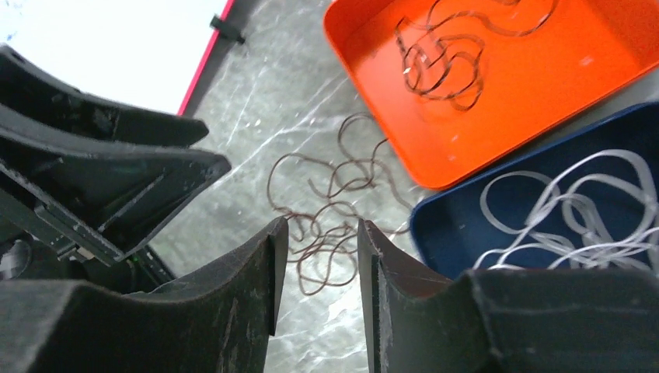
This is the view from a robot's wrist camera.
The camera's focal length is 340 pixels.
Which vertical direction in the frame gets the dark blue tray at (454, 235) over to the whiteboard at (122, 47)? Answer: up
Which way across the photo must the orange tray at (556, 69) be dragged so that it reaches the whiteboard at (122, 47)? Answer right or left. Answer: left
To get to the dark blue tray at (454, 235) in this view, which way must the orange tray at (556, 69) slide, left or right? Answer: left
Tell me whether the orange tray at (556, 69) needs to go down or up in the image to reach the dark blue tray at (454, 235). Answer: down
